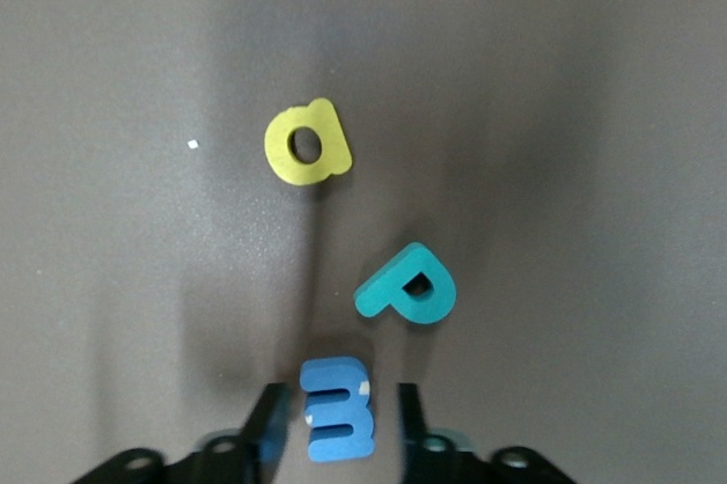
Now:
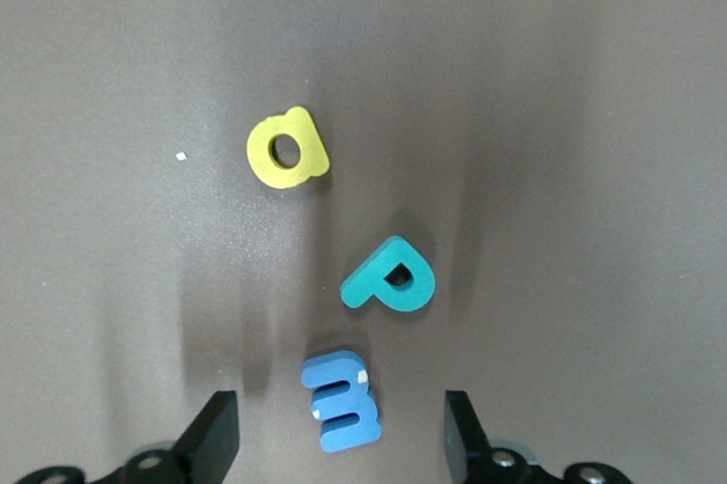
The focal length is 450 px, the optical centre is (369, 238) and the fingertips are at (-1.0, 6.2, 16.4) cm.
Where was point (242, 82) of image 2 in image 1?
[263, 69]
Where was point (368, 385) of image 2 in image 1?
[369, 397]
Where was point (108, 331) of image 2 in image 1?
[104, 326]
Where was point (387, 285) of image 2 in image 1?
[404, 295]
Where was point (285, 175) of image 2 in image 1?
[303, 171]
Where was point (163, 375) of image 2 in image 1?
[160, 376]
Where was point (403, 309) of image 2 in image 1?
[420, 321]
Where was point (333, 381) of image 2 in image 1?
[333, 388]
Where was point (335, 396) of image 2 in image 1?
[332, 404]
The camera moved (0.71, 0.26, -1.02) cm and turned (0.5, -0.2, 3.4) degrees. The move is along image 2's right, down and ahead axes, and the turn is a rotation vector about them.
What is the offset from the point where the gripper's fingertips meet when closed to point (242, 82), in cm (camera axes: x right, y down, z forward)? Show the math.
Same point in image 1: (263, 69)
Lens distortion: small
Corrected for the turn = (263, 69) rotated by (-0.5, 0.2, -3.4) degrees = (255, 80)
Shift in x = 255 - 242 = 13 px
Pixels from centre = 255 - 369 = -114 px
Depth = (focal length * move right - pixels from centre * move ahead) / shift = (450 * 0.71 - (-114) * (-1.02)) / 13 = (319.5 - 116.28) / 13 = 203.22 / 13 = 15.6 cm
Right of the camera = (x - centre x) * depth / focal length = (242 - 369) * 15.6 / 450 = -4.4 cm
Down from the camera = (y - centre y) * depth / focal length = (82 - 238) * 15.6 / 450 = -5.4 cm
Offset = (right, down, depth) - fingertips = (-4.4, -5.4, 15.6) - (-1.0, 6.2, 16.4) = (-3.4, -11.6, -0.8) cm
If I closed now, would that point be between the fingertips? no
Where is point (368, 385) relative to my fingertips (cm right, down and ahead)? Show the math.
Same point in image 1: (369, 397)
Lens distortion: small
Corrected for the turn = (369, 397) rotated by (-0.5, 0.2, -3.4) degrees = (380, 401)
Shift in y = 401 - 385 = 16 px
Pixels from centre = 401 - 238 = 163 px
Depth = (focal length * move down - pixels from centre * move ahead) / shift = (450 * 0.26 - 163 * (-1.02)) / 16 = (117 - (-166.26)) / 16 = 283.26 / 16 = 17.7 cm
Right of the camera = (x - centre x) * depth / focal length = (368 - 369) * 17.7 / 450 = 0.0 cm
Down from the camera = (y - centre y) * depth / focal length = (385 - 238) * 17.7 / 450 = 5.8 cm
Offset = (right, down, depth) - fingertips = (0.0, 5.8, 17.7) - (-1.0, 6.2, 16.4) = (1.0, -0.4, 1.3) cm
If I closed now, would that point be between the fingertips? maybe
